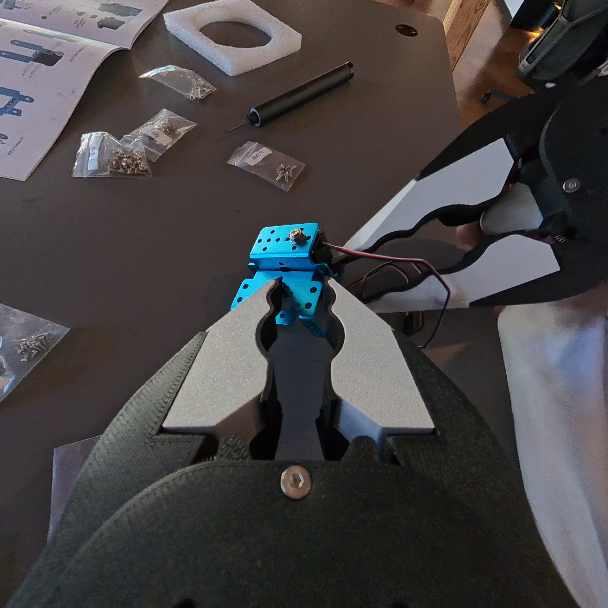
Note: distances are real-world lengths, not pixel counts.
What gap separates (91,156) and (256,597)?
0.960 feet

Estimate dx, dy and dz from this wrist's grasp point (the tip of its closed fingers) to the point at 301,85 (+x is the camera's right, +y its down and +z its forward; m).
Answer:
(-0.002, -0.220, 0.121)

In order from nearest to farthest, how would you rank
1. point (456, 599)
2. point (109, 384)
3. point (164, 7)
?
point (456, 599) → point (109, 384) → point (164, 7)

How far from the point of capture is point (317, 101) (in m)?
0.291

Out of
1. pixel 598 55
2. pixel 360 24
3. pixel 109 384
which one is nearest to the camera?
pixel 109 384

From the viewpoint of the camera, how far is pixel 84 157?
212 millimetres

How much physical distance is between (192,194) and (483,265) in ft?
0.717

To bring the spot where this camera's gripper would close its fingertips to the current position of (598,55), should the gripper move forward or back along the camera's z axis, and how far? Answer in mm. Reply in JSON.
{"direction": "forward", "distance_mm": 1516}

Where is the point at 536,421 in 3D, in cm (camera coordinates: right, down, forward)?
(14.4, 7.3, 15.8)

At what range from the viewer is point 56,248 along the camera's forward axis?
183 mm

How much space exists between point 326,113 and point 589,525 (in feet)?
1.233

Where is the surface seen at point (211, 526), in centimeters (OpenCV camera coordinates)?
(-1.6, 3.9, 4.5)

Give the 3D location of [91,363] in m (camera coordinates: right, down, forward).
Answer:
(-0.130, 0.036, 0.156)

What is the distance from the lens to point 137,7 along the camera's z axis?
12.61 inches

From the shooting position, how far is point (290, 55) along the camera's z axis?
12.70 inches

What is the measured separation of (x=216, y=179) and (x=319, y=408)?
0.208 meters

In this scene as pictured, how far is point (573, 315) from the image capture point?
164 millimetres

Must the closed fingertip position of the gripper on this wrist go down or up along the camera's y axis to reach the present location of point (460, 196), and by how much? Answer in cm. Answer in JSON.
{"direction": "up", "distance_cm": 4.1}

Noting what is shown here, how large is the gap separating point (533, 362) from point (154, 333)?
252 millimetres

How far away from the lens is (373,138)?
10.95 inches

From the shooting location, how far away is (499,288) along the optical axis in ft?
0.430

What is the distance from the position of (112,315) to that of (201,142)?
179 millimetres

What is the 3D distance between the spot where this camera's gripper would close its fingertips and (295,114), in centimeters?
22.8

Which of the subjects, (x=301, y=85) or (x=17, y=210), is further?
(x=301, y=85)

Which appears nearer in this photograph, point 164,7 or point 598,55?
point 164,7

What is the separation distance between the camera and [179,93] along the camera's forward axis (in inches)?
10.22

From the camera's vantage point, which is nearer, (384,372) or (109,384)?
(384,372)
